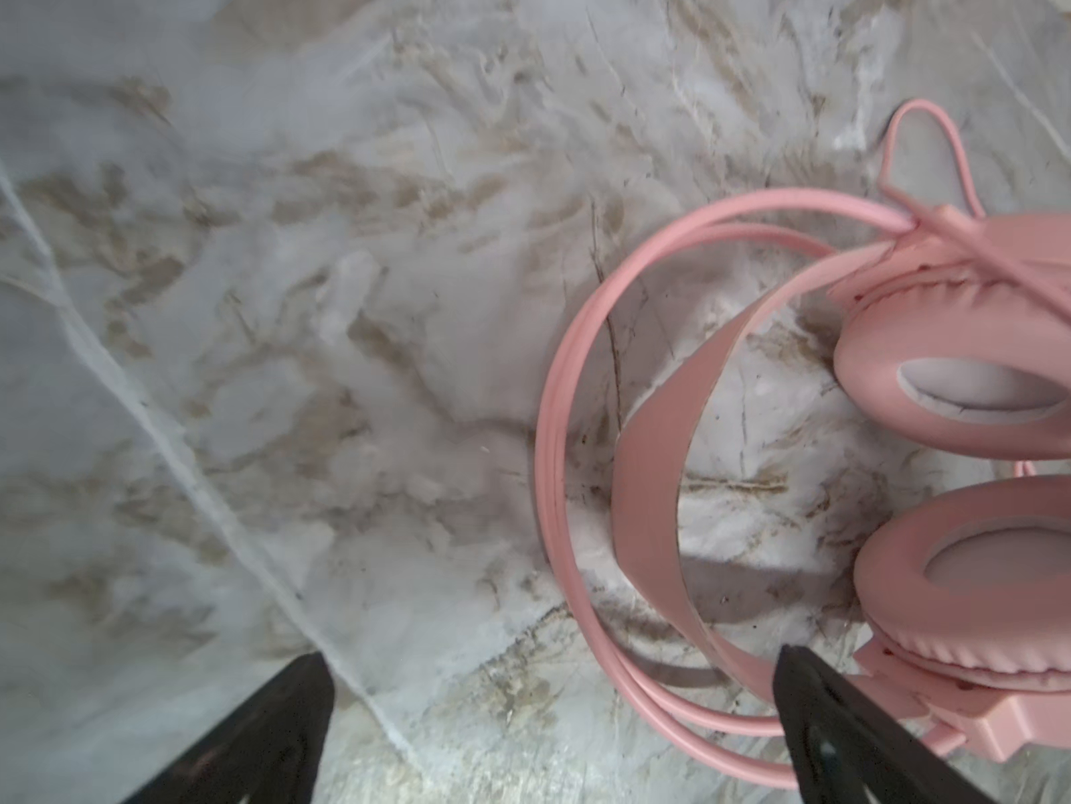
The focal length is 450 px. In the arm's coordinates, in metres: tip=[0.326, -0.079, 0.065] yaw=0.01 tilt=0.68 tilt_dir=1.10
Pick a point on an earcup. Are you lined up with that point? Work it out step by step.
Earcup: pixel (1012, 626)
Going straight down, the gripper lands at: (488, 613)
Gap right in the image: about 0.144 m
Gap up in the image: about 0.000 m
Image right, in the arm's axes = (cos(yaw), sin(yaw)) = (cos(0.01), sin(0.01)) = (1.000, 0.010)
Image up, in the arm's axes = (-sin(yaw), cos(yaw)) = (-0.010, 1.000)
Move = gap right * image right + gap up * image up = 0.144 * (1.000, 0.010) + 0.000 * (-0.010, 1.000) = (0.144, 0.001) m
Goal = tip + move = (0.326, -0.079) + (0.144, 0.001) = (0.470, -0.078) m
Distance to move = sqrt(0.144^2 + 0.001^2) = 0.144 m
Lined up (within 0.02 m)? 0.144 >= 0.02, so no
